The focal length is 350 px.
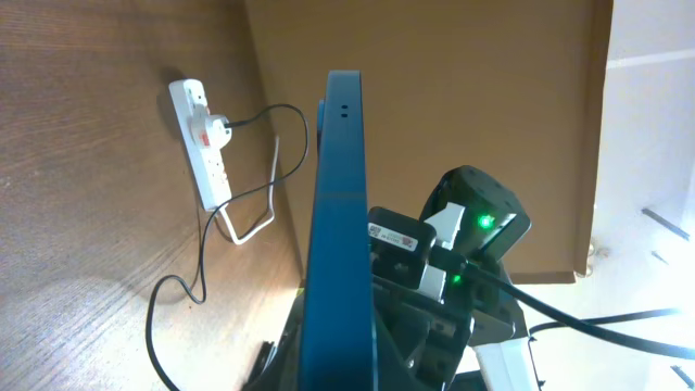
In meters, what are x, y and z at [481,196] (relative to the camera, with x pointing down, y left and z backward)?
(0.000, -0.100, -0.263)

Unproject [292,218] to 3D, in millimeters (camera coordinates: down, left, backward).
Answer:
(65, 159, -1009)

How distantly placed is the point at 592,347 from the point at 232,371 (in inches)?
131.11

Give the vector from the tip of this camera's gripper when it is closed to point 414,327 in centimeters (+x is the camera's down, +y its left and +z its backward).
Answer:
(4.7, -4.1, -12.1)

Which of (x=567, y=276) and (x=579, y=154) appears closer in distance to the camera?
(x=579, y=154)

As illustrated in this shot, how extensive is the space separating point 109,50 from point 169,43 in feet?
0.433

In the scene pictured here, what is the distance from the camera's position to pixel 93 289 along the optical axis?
1.156 feet

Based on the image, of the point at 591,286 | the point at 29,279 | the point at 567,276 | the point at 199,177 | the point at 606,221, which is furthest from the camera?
the point at 591,286

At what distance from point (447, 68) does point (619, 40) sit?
2.000 m

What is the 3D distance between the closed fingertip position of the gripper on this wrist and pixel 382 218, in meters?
0.115

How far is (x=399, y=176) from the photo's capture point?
0.913 m

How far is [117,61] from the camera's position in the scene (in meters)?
0.413

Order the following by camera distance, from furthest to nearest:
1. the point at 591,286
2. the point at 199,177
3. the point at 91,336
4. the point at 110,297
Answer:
1. the point at 591,286
2. the point at 199,177
3. the point at 110,297
4. the point at 91,336

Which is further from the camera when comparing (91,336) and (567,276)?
(567,276)

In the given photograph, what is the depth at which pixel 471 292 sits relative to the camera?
0.296 meters

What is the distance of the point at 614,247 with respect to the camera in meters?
2.564

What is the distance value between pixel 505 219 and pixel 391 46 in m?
0.654

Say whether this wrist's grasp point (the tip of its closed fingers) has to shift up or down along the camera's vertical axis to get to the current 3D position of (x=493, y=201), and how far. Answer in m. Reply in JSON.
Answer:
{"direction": "up", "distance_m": 0.030}

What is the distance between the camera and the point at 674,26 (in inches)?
79.63

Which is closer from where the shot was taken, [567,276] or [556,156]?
[556,156]

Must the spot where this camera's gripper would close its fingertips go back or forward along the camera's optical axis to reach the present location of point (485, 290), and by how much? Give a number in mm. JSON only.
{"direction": "forward", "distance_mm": 203}

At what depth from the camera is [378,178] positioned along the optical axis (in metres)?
0.924

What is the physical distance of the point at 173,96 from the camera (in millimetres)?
510

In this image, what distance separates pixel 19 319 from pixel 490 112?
86.2 centimetres

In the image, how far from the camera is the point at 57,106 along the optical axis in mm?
333

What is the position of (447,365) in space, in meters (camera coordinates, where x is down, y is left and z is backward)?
(0.117, -0.069, -0.242)

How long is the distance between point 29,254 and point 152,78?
0.899ft
